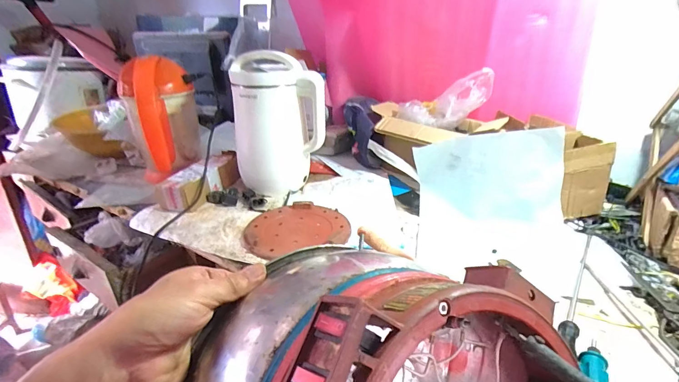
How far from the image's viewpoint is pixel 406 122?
2.650 ft

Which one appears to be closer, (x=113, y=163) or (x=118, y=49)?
(x=113, y=163)

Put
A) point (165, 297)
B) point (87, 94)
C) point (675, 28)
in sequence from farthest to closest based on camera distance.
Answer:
1. point (87, 94)
2. point (675, 28)
3. point (165, 297)

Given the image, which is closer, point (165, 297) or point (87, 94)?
point (165, 297)

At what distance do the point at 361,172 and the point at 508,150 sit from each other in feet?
1.191

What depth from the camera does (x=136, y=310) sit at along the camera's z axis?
0.236 metres

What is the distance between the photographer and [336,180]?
0.858 m

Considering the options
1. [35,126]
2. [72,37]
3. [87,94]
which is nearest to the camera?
[35,126]

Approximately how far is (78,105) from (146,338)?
4.642 feet

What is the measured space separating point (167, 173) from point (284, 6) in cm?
70.5

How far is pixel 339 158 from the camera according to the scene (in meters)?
0.974

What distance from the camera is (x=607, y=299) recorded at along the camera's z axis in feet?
1.619

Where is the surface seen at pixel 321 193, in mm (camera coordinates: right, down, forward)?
(-42, 5, 808)

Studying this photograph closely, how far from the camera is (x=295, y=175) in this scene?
82.1cm

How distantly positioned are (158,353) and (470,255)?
0.503m

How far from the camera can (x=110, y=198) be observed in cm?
82.3

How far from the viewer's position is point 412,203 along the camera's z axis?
0.761 metres

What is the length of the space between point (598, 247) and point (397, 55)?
23.74 inches

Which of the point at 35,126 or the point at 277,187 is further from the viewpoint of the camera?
the point at 35,126

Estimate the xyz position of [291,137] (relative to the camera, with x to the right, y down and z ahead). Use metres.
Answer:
(-0.109, -0.122, 0.782)

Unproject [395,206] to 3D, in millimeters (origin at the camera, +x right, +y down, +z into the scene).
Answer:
(121, 33, 747)

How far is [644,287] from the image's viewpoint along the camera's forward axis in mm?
510

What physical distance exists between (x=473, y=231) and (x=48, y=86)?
1.340m
